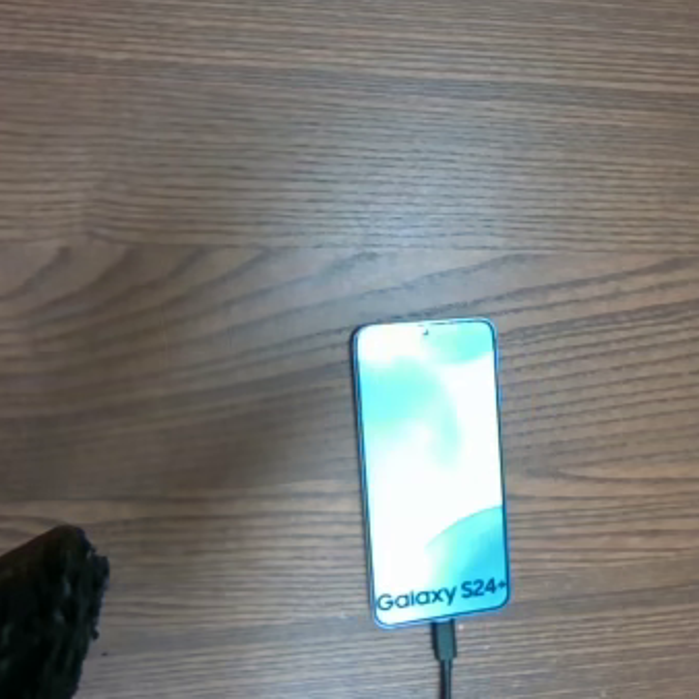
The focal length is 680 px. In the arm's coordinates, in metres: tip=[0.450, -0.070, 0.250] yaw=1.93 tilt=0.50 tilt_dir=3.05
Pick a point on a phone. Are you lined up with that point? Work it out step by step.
Phone: at (427, 360)
Where the gripper would land: (307, 387)
Error right in the image: about 0.060 m
Error up in the image: about 0.014 m
Image right, in the arm's axes = (cos(yaw), sin(yaw)) = (cos(1.93), sin(1.93)) = (-0.352, 0.936)
Image up, in the arm's axes = (-sin(yaw), cos(yaw)) = (-0.936, -0.352)
Move = error right * image right + error up * image up = 0.060 * (-0.352, 0.936) + 0.014 * (-0.936, -0.352) = (-0.034, 0.051) m
New position = tip + move = (0.450, -0.070) + (-0.034, 0.051) = (0.416, -0.019) m
Length of the move = sqrt((-0.034)^2 + 0.051^2) = 0.061 m
Lined up (within 0.02 m)? 0.061 >= 0.02, so no
